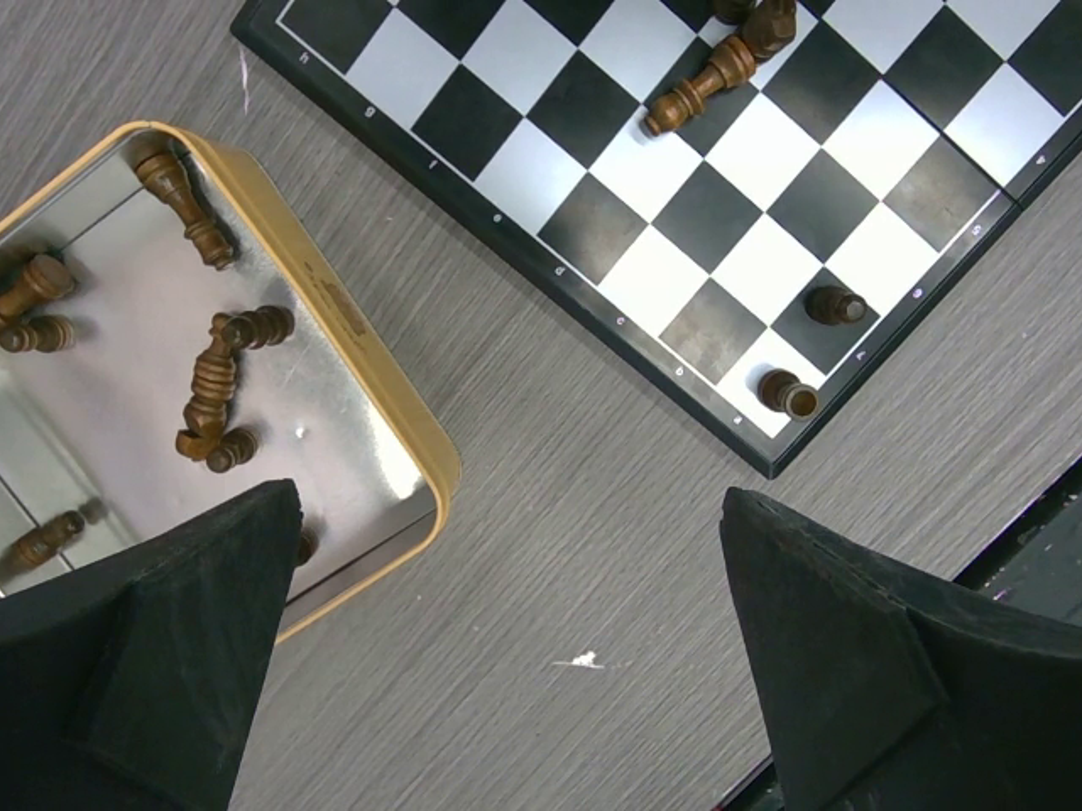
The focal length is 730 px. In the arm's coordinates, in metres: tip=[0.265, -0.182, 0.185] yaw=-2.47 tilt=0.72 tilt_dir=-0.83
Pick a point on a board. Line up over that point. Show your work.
Board: at (856, 168)
Where the gripper would land: (534, 387)
Gap right in the image: about 0.124 m
Gap up in the image: about 0.089 m
Image right, in the arm's axes = (cos(yaw), sin(yaw)) = (cos(-2.47), sin(-2.47)) = (-0.783, -0.622)
Image up, in the arm's axes = (-sin(yaw), cos(yaw)) = (0.622, -0.783)
Move = gap right * image right + gap up * image up = 0.124 * (-0.783, -0.622) + 0.089 * (0.622, -0.783) = (-0.042, -0.147) m
Goal = tip + move = (0.265, -0.182) + (-0.042, -0.147) = (0.223, -0.329) m
Distance to move = sqrt((-0.042)^2 + (-0.147)^2) = 0.153 m
Lined up before moving (within 0.02 m)? 0.153 >= 0.02, so no
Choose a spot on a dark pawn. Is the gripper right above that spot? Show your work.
Dark pawn: at (836, 308)
Where the gripper would land: (534, 387)
Gap right in the image: about 0.114 m
Gap up in the image: about 0.036 m
Image right, in the arm's axes = (cos(yaw), sin(yaw)) = (cos(-2.47), sin(-2.47)) = (-0.783, -0.622)
Image up, in the arm's axes = (-sin(yaw), cos(yaw)) = (0.622, -0.783)
Move = gap right * image right + gap up * image up = 0.114 * (-0.783, -0.622) + 0.036 * (0.622, -0.783) = (-0.067, -0.099) m
Goal = tip + move = (0.265, -0.182) + (-0.067, -0.099) = (0.198, -0.281) m
Distance to move = sqrt((-0.067)^2 + (-0.099)^2) = 0.120 m
Lined up (within 0.02 m)? 0.120 >= 0.02, so no
